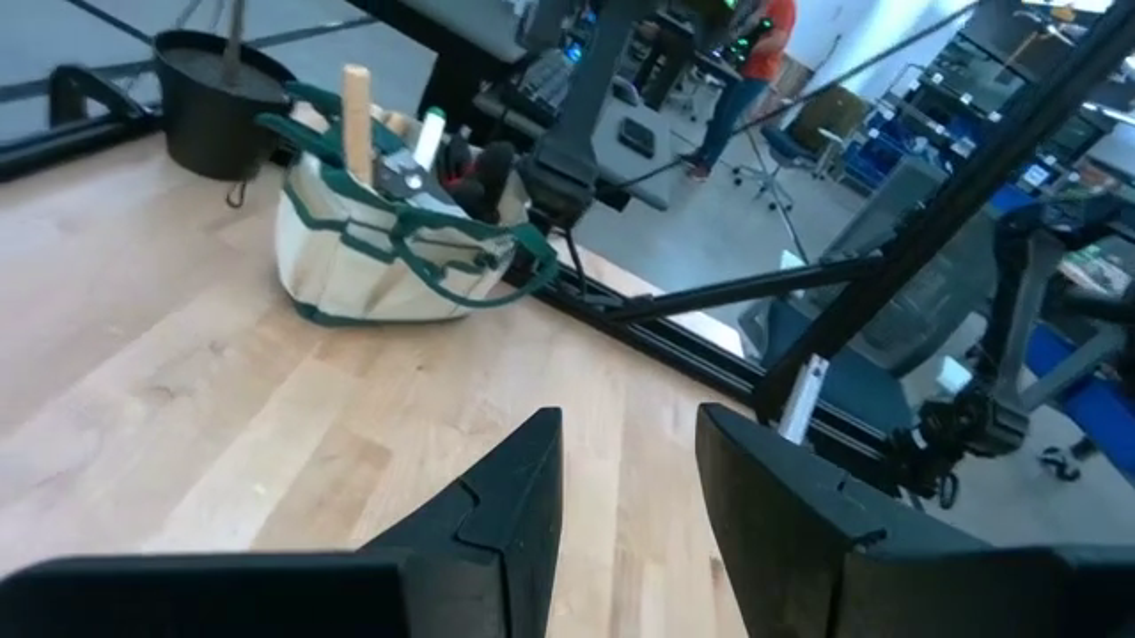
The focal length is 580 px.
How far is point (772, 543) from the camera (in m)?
0.07
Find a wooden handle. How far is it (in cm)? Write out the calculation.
Pixel: (357, 73)
Endpoints: (354, 66), (359, 179)
Apparent size = √((359 − 354)² + (179 − 66)²) = 113 px
Real size ≈ 7.4 cm
Distance from the camera = focal length × real size ÷ apparent size = 580 × 7.4 ÷ 113 = 38.0 cm
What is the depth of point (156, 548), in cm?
30.2
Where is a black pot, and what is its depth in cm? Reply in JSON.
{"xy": [219, 144], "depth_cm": 51.8}
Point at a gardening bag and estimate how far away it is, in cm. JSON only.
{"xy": [387, 257], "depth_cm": 43.1}
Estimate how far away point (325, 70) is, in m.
2.82
